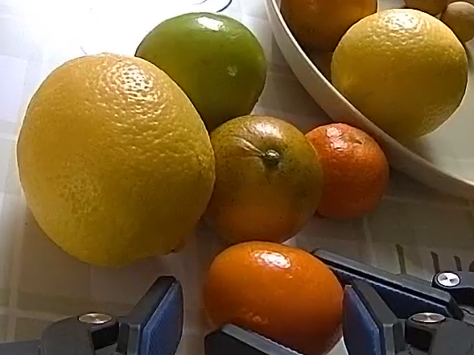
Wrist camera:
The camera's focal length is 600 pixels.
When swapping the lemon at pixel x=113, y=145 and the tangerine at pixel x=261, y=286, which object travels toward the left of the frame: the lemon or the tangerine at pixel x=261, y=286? the tangerine
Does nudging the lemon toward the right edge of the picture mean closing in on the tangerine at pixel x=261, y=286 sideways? yes
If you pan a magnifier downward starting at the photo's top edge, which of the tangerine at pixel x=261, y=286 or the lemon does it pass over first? the lemon
